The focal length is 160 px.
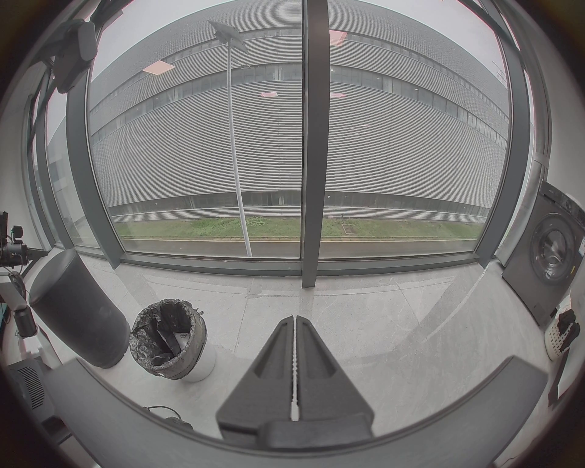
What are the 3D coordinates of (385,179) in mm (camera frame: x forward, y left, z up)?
(645, -437, 256)

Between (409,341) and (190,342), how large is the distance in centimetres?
77.6

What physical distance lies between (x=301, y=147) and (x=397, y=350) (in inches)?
35.49

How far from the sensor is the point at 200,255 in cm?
90.2

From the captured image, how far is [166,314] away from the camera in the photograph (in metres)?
0.411

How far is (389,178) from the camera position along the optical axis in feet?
2.098

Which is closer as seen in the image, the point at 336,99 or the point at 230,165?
the point at 336,99

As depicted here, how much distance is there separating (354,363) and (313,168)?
694 mm

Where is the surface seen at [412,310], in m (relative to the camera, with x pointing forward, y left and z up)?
(0.600, -0.575, -0.358)

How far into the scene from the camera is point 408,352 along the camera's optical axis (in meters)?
0.450

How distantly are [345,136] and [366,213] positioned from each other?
1.225 feet

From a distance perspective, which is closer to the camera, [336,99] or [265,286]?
[336,99]

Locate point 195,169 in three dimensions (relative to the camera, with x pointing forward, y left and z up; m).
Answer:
(0.650, 0.452, 0.309)

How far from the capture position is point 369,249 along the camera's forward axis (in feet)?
2.779

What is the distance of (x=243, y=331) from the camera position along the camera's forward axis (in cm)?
57.2

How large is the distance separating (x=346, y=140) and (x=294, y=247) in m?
0.571

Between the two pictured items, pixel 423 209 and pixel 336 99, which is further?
pixel 423 209

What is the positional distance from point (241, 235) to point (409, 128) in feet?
3.188

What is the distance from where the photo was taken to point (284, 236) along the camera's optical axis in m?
0.820

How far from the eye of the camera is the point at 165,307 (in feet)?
1.341

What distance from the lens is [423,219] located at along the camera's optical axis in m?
0.733
